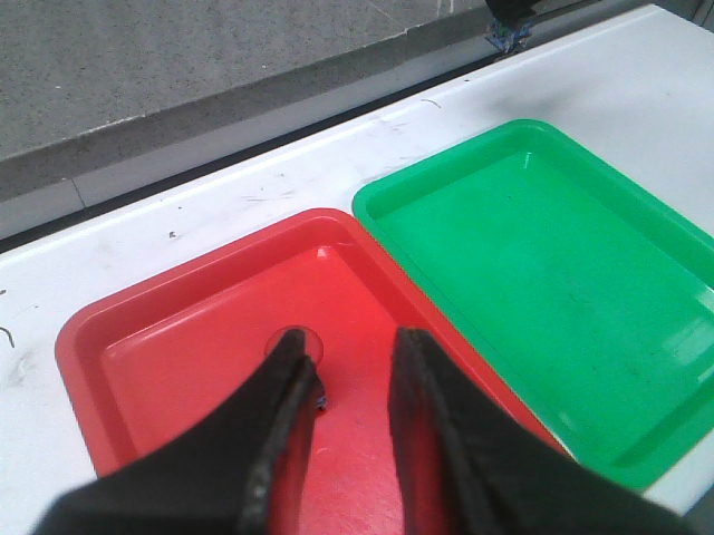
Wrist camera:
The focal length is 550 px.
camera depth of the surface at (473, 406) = 8.6 cm
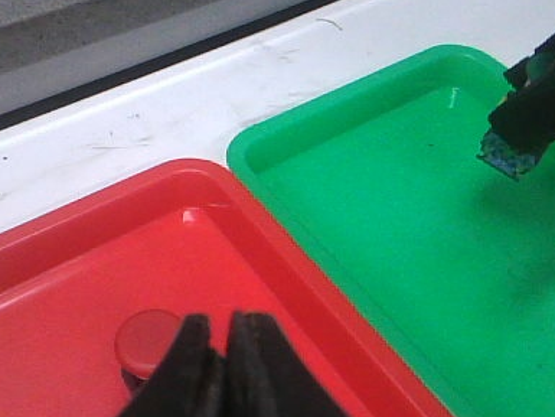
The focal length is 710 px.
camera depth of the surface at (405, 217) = 51.8 cm
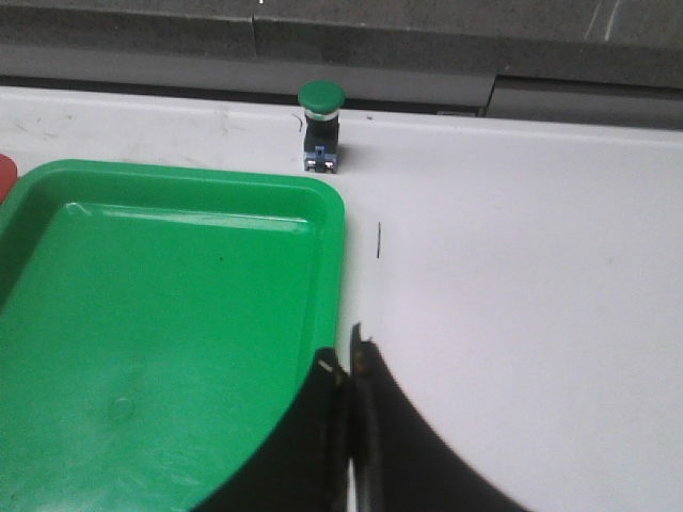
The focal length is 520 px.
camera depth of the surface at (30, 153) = 47.9 cm
